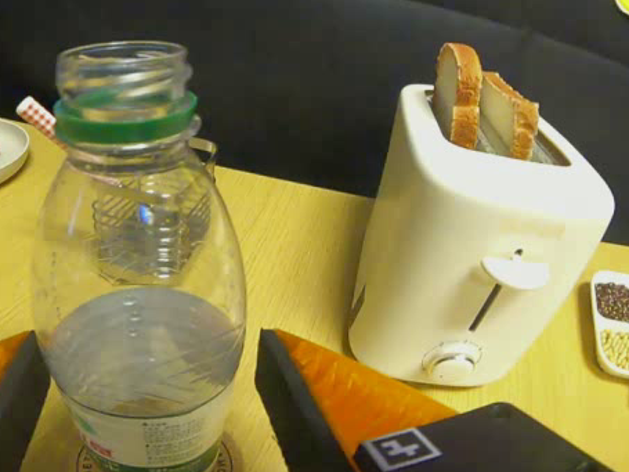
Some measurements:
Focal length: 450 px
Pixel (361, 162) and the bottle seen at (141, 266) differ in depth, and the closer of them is the bottle seen at (141, 266).
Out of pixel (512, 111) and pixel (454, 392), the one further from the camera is pixel (454, 392).
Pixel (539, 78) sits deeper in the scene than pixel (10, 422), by 15.2 inches.
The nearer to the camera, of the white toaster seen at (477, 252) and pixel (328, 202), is the white toaster seen at (477, 252).
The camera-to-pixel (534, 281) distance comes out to 8.3 inches.
